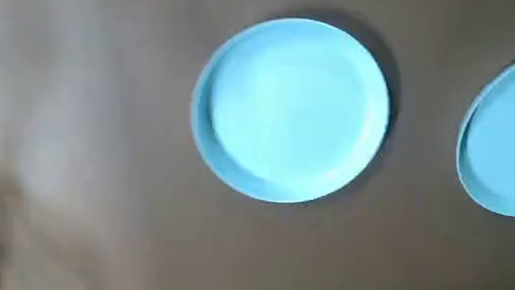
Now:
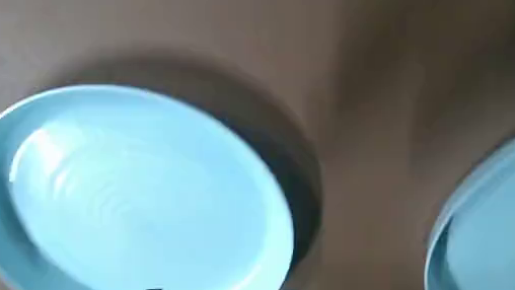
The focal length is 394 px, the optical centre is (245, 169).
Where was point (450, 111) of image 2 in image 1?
[477, 50]
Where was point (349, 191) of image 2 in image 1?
[418, 98]
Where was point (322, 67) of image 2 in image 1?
[415, 22]
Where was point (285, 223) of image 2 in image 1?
[383, 114]
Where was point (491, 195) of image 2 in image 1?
[496, 102]
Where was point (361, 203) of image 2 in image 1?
[424, 106]
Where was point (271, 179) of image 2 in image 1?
[382, 83]
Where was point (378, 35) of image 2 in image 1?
[445, 6]
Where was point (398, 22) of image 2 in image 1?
[455, 0]
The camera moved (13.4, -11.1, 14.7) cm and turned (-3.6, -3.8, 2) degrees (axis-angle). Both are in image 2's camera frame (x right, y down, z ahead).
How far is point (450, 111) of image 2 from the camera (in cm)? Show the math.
Match in image 1: (477, 50)
Lens distortion: small
Without the rotation = (477, 50) rotated by (3.6, 3.8, -2) degrees = (514, 7)
Shift in y = 7 - 111 = -104 px
Pixels from centre = 7 - 169 = -162 px
Depth = (focal length * move down - pixels from centre * move ahead) / shift = (394 * (-11.1) - (-162) * 14.7) / (-104) = (-4373.4 - (-2381.4)) / (-104) = -1992 / (-104) = 19.2 cm
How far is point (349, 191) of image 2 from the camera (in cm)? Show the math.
Match in image 1: (418, 98)
Lens distortion: small
Without the rotation = (418, 98) rotated by (3.6, 3.8, -2) degrees = (450, 63)
Shift in y = 63 - 191 = -128 px
Pixels from centre = 63 - 169 = -106 px
Depth = (focal length * move down - pixels from centre * move ahead) / shift = (394 * (-11.1) - (-106) * 14.7) / (-128) = (-4373.4 - (-1558.2)) / (-128) = -2815.2 / (-128) = 22.0 cm
